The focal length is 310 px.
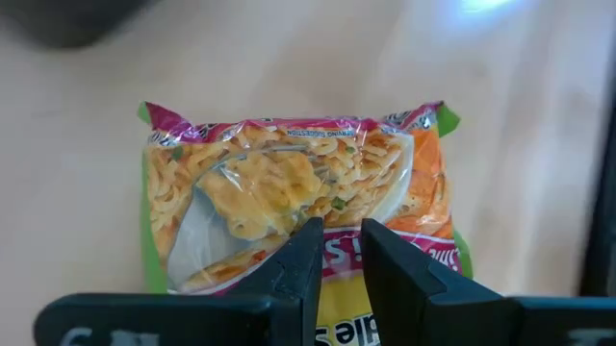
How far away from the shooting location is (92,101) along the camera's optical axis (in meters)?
0.121

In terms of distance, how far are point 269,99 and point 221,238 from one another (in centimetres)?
7.1

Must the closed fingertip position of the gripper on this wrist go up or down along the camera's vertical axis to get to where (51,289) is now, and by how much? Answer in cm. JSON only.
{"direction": "down", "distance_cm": 2.1}

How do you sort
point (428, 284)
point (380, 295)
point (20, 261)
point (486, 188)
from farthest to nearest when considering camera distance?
point (486, 188) → point (20, 261) → point (380, 295) → point (428, 284)

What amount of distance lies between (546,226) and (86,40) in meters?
0.263

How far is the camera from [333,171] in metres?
0.115

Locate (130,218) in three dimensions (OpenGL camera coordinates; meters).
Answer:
(-0.070, -0.017, -0.120)

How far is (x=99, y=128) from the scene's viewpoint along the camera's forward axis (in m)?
0.120

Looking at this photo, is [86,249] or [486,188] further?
[486,188]

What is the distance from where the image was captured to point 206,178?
110mm

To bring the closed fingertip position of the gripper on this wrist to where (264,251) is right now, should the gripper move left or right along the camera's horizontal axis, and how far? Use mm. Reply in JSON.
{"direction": "left", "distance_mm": 26}

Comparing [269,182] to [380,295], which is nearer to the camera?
[380,295]

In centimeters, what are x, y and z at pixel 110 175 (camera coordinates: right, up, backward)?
(-7.7, 0.0, -11.9)

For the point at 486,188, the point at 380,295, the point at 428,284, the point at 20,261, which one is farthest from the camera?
the point at 486,188

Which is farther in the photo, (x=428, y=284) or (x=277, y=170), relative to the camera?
(x=277, y=170)

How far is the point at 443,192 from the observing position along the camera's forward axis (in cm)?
12.8

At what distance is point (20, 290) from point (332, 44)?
16.4 centimetres

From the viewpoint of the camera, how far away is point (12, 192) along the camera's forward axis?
108 mm

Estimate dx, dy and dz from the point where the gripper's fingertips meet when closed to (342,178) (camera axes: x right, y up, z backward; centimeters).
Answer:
(0.1, 1.8, -0.6)

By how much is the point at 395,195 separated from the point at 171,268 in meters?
0.085

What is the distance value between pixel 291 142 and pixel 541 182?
176 millimetres

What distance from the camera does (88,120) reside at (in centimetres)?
11.9

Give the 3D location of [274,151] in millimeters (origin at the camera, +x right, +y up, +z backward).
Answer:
(-13, 9, -115)

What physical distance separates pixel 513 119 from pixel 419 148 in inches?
4.45

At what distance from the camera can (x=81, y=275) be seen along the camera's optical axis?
11.2cm

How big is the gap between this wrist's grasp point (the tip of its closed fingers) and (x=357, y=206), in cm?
1.2

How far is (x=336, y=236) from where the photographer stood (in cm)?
11.2
